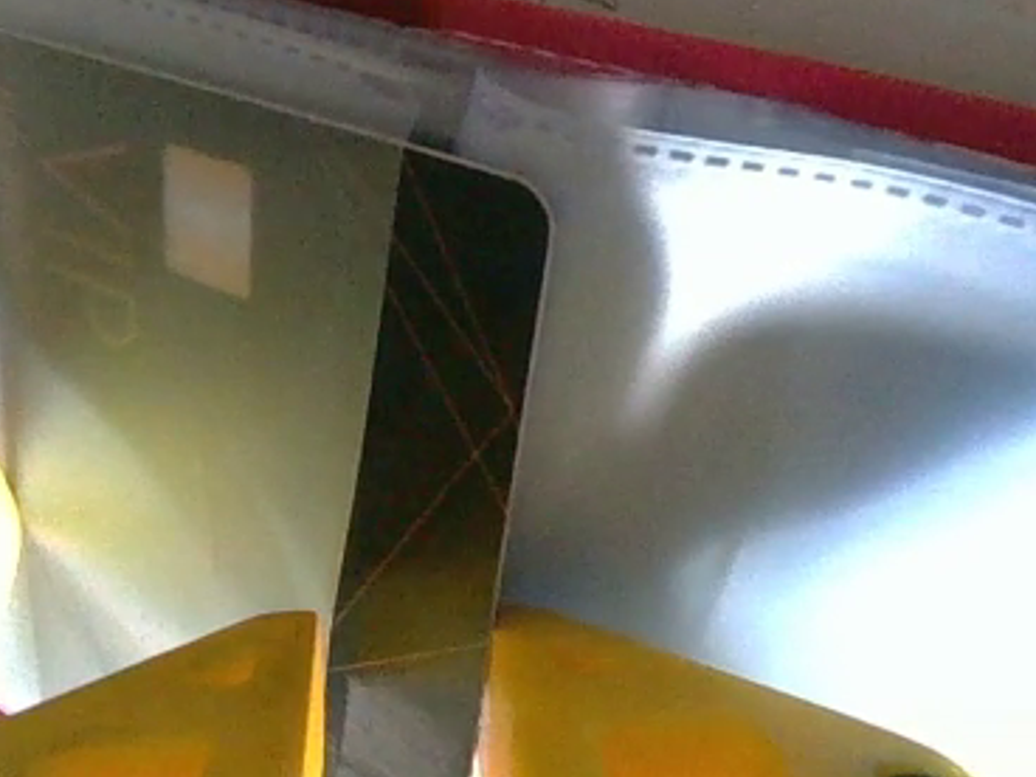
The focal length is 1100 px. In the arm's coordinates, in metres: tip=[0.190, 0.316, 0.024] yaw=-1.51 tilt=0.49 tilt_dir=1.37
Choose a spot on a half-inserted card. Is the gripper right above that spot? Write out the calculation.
Half-inserted card: at (449, 389)
Where the gripper would land: (399, 665)
Offset right in the image ≈ 0.006 m
Offset up in the image ≈ 0.028 m
Image right, in the arm's axes = (cos(yaw), sin(yaw)) = (cos(-1.51), sin(-1.51)) = (0.061, -0.998)
Image up, in the arm's axes = (-sin(yaw), cos(yaw)) = (0.998, 0.061)
Move = offset right × image right + offset up × image up = 0.006 × (0.061, -0.998) + 0.028 × (0.998, 0.061) = (0.028, -0.004) m
Target = tip + move = (0.190, 0.316) + (0.028, -0.004) = (0.218, 0.312) m
Length of the move = √(0.028² + (-0.004)²) = 0.028 m
Lined up (within 0.02 m)? 0.028 ≥ 0.02, so no
